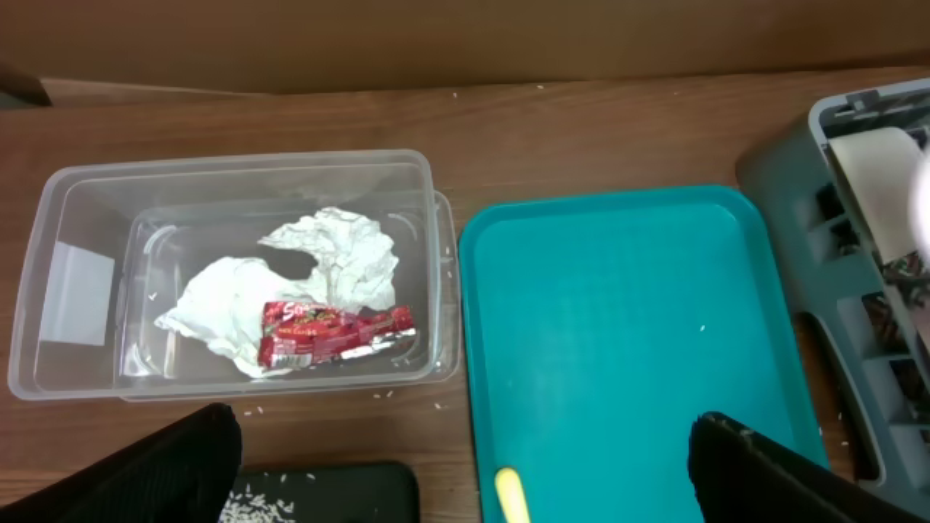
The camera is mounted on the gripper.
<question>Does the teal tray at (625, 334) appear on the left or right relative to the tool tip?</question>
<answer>right</answer>
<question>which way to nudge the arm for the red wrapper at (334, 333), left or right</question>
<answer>left</answer>
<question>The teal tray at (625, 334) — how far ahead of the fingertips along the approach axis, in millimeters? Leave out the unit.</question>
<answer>304</answer>
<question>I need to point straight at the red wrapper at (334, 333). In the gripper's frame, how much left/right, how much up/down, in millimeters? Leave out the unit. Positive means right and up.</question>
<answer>-117, -166</answer>
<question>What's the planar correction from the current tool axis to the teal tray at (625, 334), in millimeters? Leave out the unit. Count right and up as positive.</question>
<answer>150, -188</answer>
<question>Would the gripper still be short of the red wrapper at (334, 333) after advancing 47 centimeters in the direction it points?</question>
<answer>No</answer>
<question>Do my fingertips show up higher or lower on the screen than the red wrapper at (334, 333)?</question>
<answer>Lower</answer>
